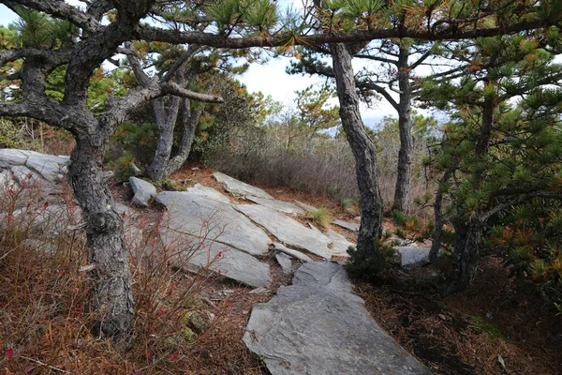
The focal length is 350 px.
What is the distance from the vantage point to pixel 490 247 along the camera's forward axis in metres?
2.81

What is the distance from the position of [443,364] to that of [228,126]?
22.8 feet

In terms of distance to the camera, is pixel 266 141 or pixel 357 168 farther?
pixel 266 141

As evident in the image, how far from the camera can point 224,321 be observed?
2555 mm

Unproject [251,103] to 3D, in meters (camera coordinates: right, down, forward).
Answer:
(-0.76, -2.15, 8.95)

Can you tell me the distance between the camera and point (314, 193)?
8.67m

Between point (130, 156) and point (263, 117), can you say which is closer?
point (130, 156)

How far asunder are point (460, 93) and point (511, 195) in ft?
2.92

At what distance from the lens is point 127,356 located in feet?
5.94

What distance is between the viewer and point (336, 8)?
1.72 meters

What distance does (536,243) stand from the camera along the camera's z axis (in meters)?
2.23

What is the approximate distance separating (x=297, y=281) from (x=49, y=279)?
2.18 m

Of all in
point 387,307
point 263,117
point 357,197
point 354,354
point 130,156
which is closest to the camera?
point 354,354

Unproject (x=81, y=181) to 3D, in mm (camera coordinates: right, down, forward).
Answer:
(-1079, -33, 1884)

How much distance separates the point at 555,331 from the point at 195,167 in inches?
274

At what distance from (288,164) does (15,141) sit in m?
6.84

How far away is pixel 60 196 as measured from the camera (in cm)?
386

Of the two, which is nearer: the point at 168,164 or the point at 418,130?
the point at 168,164

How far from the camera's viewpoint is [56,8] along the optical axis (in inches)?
69.2

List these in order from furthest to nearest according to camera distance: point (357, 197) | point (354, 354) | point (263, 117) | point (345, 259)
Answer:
point (263, 117) > point (357, 197) > point (345, 259) > point (354, 354)

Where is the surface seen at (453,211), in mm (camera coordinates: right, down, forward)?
(1577, 218, 3186)

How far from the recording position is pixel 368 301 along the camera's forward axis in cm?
319

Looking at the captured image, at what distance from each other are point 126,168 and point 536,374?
6.20 m
